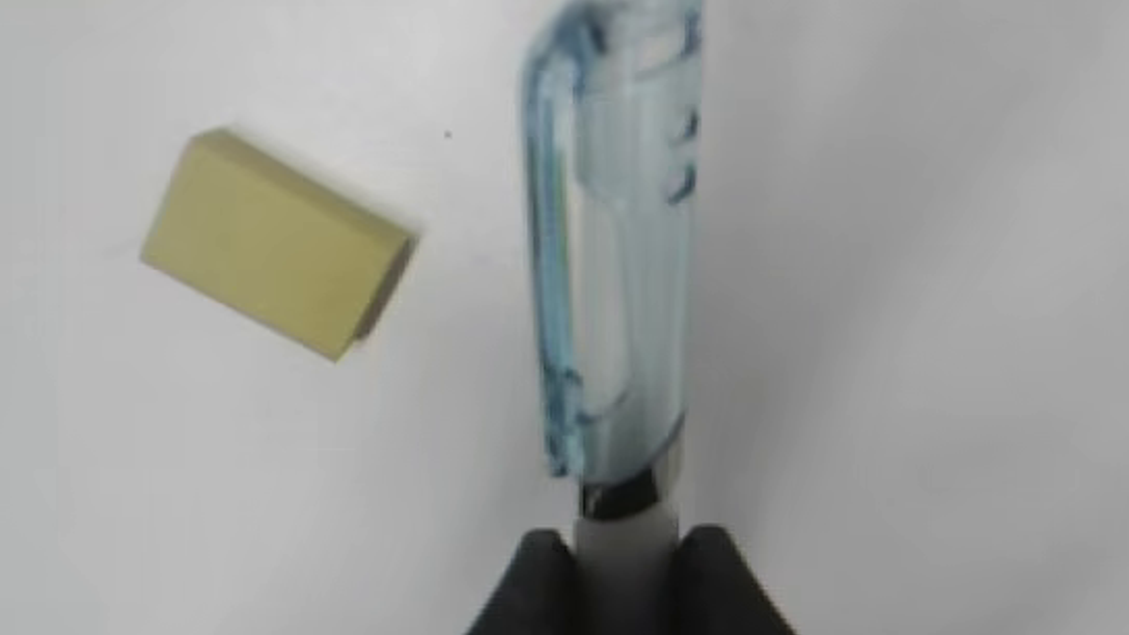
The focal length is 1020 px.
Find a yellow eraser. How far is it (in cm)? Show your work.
Pixel: (250, 233)
Edge pixels: (240, 310), (310, 178)
Span in pixels = sqrt((310 - 240)^2 + (310 - 178)^2) = 149 px
Actual span: about 2.1 cm
Depth = focal length * actual span / span in pixels = 1020 * 2.1 / 149 = 14.4 cm
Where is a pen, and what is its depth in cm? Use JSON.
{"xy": [627, 341], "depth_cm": 8.5}
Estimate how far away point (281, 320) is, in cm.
14.7
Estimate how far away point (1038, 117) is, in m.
0.146
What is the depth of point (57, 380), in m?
0.165
